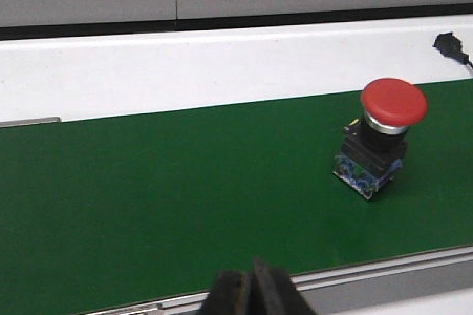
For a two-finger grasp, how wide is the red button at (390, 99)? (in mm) 36 mm
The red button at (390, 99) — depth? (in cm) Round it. 29 cm
